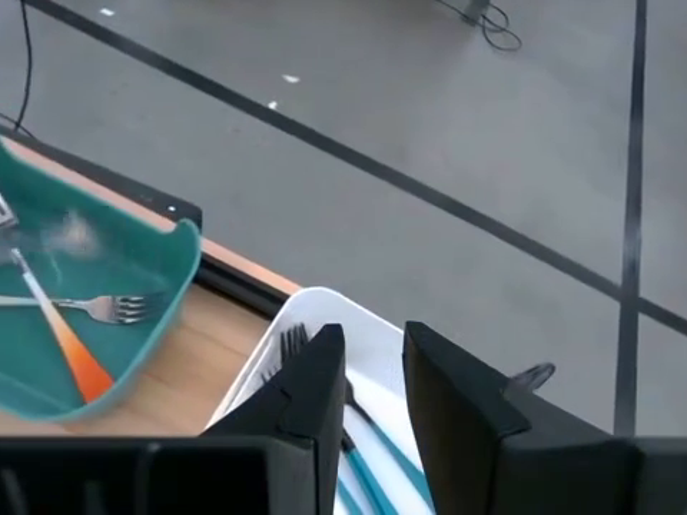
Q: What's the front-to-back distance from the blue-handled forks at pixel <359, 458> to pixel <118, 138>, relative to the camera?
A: Around 1.12 m
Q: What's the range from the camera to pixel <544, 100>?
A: Around 2.20 m
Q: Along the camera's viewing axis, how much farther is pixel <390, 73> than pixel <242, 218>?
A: Around 0.56 m
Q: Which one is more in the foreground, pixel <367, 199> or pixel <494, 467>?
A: Pixel <494, 467>
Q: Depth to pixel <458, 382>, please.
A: Around 0.07 m
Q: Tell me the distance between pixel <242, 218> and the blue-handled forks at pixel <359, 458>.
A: Around 1.17 m
